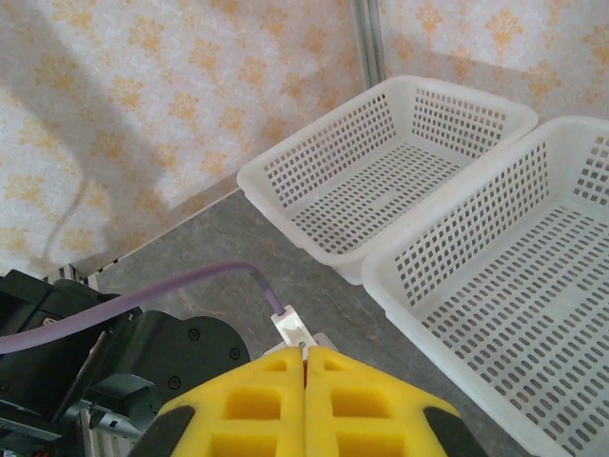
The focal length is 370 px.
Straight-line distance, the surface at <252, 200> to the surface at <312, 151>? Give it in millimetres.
152 mm

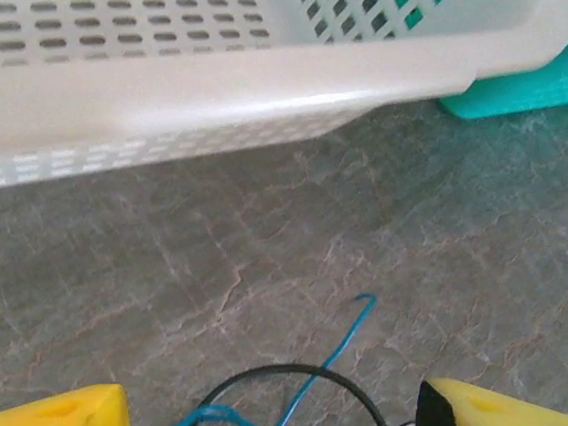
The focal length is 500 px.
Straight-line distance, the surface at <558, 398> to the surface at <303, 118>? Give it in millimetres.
174 mm

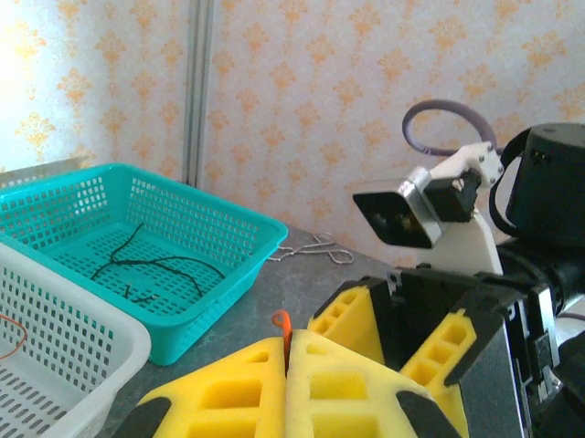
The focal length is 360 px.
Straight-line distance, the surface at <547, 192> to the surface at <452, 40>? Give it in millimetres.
491 mm

